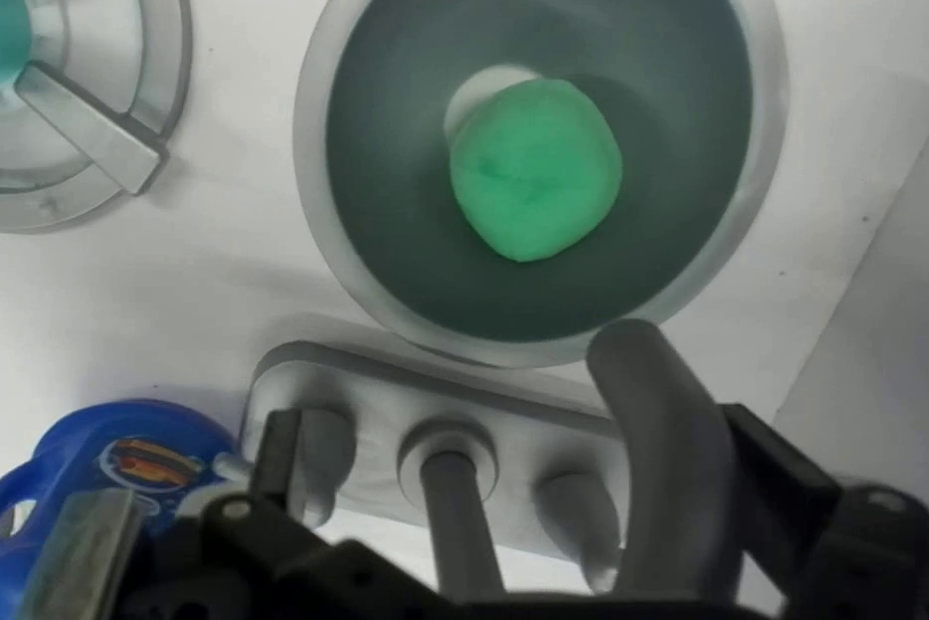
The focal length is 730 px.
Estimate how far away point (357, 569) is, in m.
0.093
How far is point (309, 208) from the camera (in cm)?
25.2
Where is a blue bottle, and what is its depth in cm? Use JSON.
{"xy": [67, 462], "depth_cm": 23.6}
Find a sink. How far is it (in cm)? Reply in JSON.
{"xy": [310, 160], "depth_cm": 24.7}
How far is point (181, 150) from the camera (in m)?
0.250
